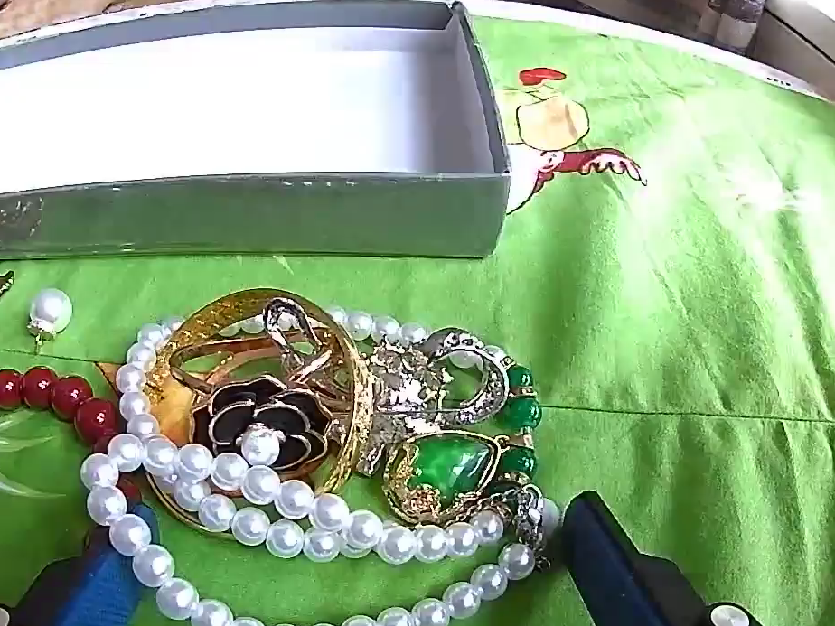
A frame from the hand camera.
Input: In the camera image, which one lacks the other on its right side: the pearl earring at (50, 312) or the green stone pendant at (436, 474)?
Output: The green stone pendant.
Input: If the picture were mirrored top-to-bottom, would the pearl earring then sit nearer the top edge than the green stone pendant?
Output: No.
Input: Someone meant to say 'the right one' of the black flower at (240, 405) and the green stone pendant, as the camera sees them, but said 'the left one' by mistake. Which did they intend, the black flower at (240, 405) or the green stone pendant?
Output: The green stone pendant.
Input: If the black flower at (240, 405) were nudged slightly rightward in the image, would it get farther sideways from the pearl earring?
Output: Yes.
